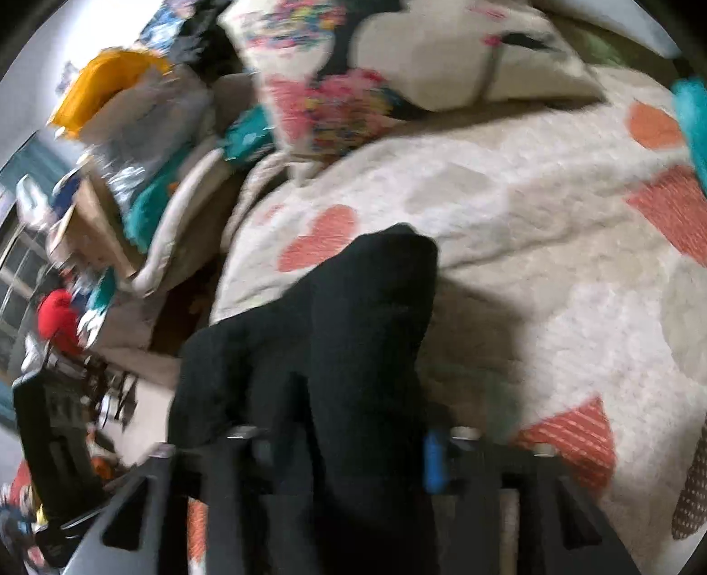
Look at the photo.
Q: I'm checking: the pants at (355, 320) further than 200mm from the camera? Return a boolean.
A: False
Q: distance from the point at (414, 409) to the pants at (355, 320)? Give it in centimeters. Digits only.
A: 4.0
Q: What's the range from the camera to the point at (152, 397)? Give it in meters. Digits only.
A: 1.134
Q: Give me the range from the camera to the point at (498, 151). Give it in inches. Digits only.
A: 7.3
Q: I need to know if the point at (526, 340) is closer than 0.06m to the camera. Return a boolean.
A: False
